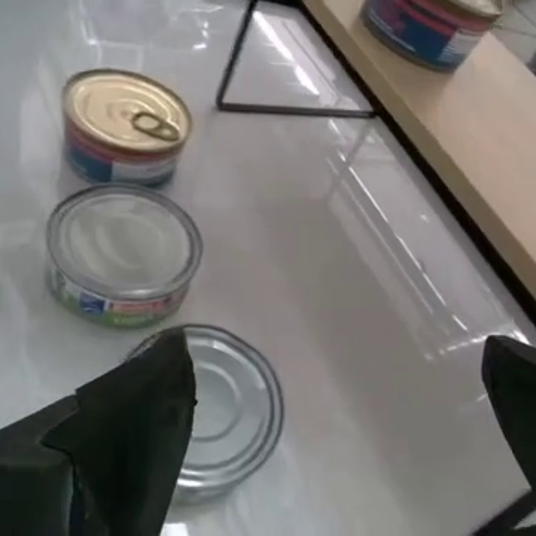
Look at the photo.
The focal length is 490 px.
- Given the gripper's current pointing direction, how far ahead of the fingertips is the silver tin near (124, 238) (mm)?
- Approx. 175 millimeters.
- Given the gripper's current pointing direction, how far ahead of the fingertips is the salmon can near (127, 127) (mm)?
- Approx. 241 millimeters.
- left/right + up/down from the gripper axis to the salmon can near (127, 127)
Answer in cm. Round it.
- Left by 13 centimeters, up by 3 centimeters.
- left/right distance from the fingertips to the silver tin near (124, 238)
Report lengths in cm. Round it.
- Left by 12 centimeters.
